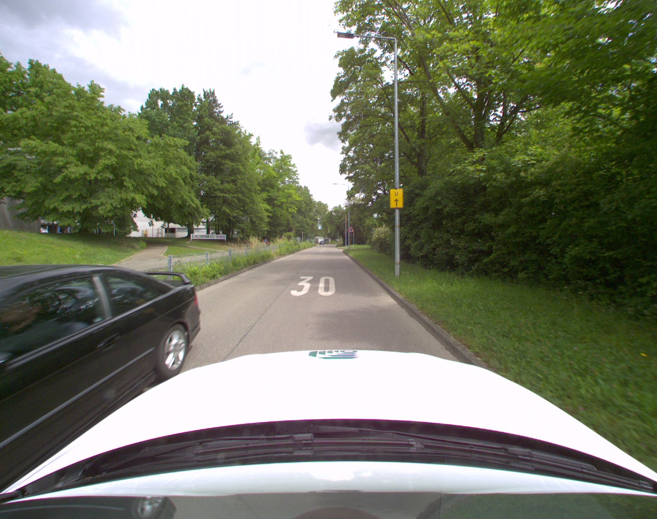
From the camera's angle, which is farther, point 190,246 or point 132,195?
point 190,246

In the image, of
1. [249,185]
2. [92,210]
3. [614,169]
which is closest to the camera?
[614,169]

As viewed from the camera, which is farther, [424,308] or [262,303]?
[262,303]

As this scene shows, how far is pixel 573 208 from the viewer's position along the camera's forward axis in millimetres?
5994

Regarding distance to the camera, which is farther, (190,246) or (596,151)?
(190,246)

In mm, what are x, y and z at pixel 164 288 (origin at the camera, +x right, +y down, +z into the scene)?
(-1865, 317, 3454)

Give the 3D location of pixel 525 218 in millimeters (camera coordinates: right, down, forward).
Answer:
(4874, -1002, 7388)

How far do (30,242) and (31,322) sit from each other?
57.9 feet

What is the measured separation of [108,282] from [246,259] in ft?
39.1

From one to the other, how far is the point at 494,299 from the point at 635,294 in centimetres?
208

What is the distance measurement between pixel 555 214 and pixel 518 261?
1598 millimetres

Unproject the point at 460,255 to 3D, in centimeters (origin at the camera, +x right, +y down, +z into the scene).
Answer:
(416, -14, 951)

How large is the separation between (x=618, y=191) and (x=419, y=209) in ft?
21.9

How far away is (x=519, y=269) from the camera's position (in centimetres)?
781

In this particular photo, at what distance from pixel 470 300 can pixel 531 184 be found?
4.50 metres

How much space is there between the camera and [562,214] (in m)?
6.24

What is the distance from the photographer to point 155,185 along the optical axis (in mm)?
25063

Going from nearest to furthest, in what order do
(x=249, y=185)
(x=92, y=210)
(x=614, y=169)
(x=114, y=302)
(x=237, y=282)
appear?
(x=114, y=302) < (x=614, y=169) < (x=237, y=282) < (x=92, y=210) < (x=249, y=185)

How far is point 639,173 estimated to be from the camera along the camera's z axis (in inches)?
158

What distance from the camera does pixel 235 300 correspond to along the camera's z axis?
24.8ft

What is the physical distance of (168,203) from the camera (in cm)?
2627

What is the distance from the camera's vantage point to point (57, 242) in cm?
1683

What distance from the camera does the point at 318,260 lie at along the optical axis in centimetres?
2114
